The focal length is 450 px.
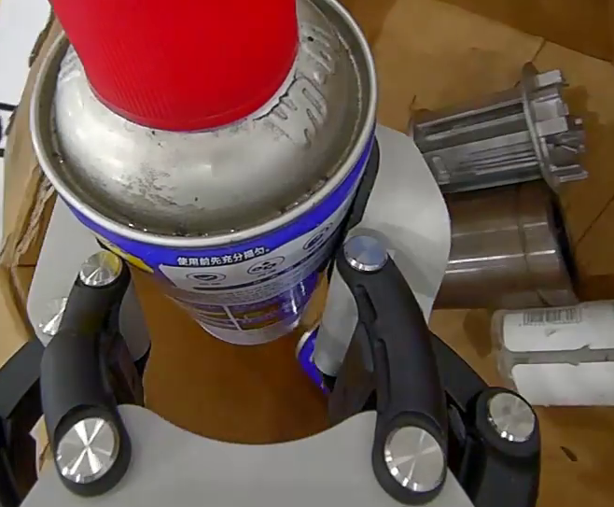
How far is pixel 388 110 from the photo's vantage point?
0.26m

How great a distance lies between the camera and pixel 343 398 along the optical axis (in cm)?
9.8

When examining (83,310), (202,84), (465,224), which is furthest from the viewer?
(465,224)

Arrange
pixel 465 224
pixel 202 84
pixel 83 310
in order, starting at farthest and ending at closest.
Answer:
pixel 465 224
pixel 83 310
pixel 202 84

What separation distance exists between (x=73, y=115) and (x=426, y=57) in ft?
0.71

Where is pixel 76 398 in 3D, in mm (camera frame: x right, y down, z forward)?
(-36, 22, 71)

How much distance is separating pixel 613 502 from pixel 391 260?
0.20 meters

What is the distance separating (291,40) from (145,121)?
2.6 centimetres

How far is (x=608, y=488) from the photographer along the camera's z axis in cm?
21.9

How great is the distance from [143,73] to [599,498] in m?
0.26

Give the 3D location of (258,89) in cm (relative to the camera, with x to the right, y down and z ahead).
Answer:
(-0.8, -2.4, 6.5)

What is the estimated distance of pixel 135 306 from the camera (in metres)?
0.10

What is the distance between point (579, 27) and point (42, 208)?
0.803 feet

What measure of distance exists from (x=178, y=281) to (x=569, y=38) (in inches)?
7.81

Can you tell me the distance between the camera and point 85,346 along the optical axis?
7.9cm

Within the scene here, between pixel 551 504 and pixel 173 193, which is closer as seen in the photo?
pixel 173 193

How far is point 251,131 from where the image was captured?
0.07 meters

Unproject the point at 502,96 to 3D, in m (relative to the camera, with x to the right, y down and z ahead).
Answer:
(0.079, -0.063, 0.183)

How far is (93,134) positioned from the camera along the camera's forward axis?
68 millimetres

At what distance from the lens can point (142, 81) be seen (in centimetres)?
5.6

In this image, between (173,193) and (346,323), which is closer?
(173,193)

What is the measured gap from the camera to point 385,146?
0.373 feet

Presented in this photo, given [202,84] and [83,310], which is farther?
[83,310]
